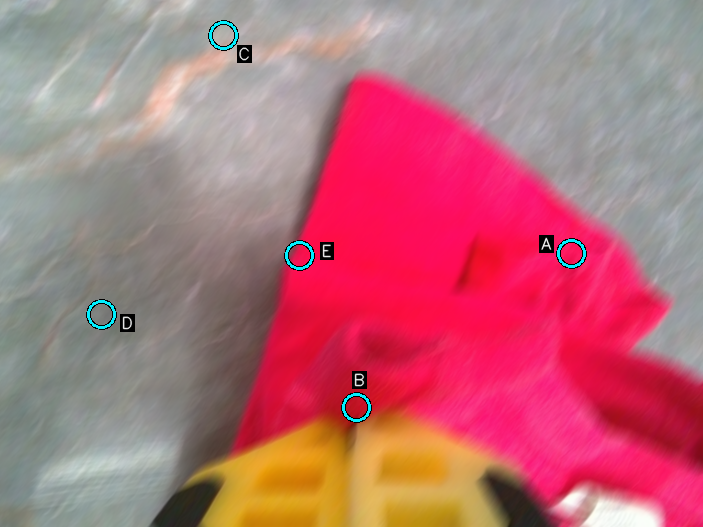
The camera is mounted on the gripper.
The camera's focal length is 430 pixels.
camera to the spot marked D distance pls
0.137 metres

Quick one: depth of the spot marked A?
0.218 metres

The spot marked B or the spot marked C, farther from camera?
the spot marked C

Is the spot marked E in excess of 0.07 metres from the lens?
yes

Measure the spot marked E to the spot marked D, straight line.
0.068 metres

